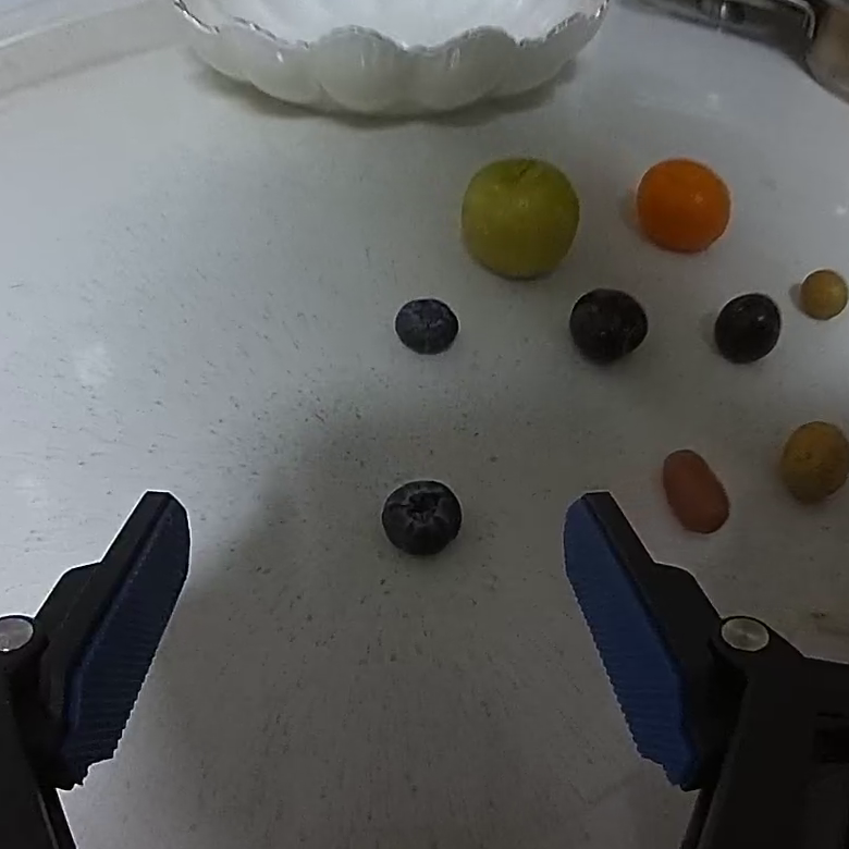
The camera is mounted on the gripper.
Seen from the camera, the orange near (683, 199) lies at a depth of 0.269 m.
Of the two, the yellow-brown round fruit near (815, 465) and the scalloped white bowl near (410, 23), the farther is the scalloped white bowl.
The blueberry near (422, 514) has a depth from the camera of 0.182 m.
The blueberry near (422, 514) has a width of 0.022 m.
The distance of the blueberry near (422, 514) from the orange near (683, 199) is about 0.185 m.
